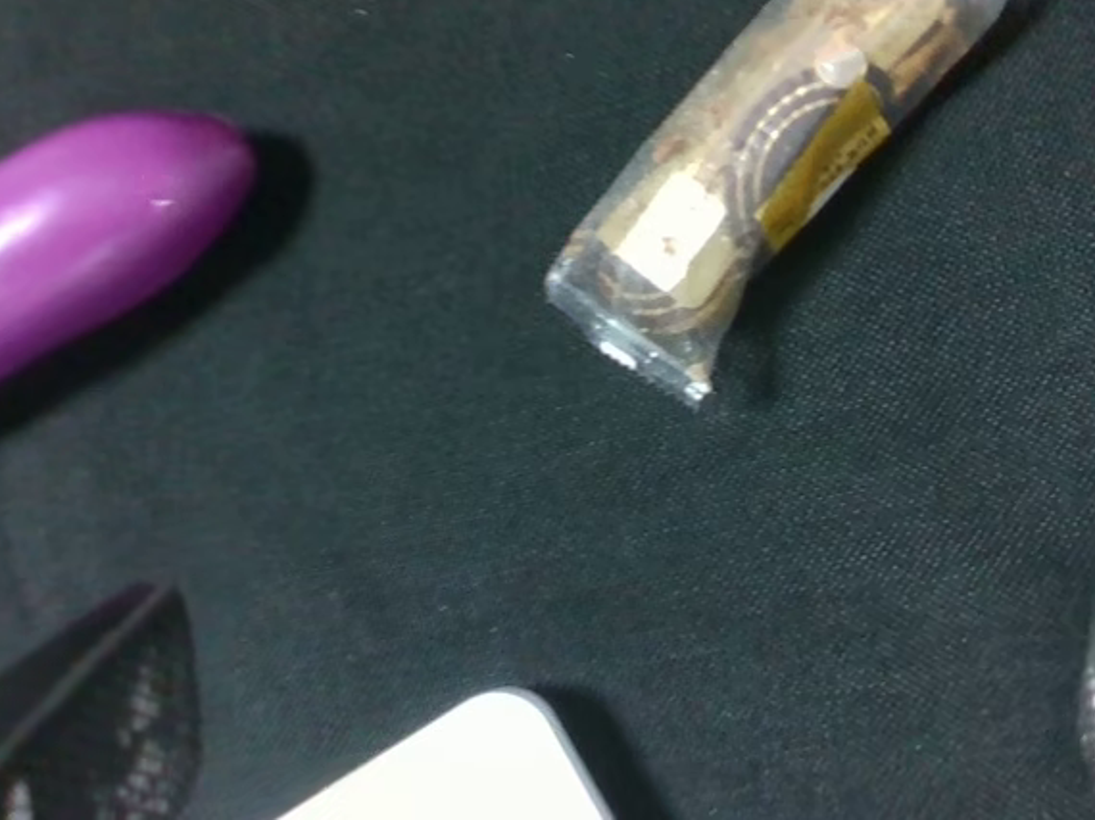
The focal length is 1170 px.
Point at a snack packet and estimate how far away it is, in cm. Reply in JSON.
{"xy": [786, 146], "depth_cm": 27.8}
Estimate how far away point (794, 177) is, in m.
0.280
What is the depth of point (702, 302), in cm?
28.4
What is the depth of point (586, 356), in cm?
31.6
